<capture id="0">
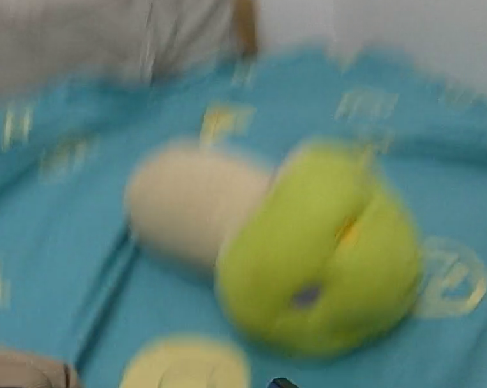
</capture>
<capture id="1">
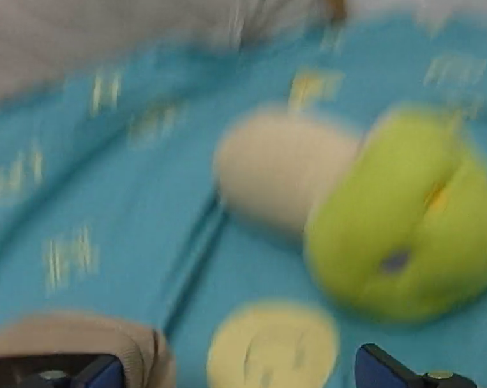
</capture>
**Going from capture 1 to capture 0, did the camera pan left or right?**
Right.

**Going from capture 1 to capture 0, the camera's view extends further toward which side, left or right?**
Right.

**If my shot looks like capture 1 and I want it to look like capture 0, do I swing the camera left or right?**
Right.

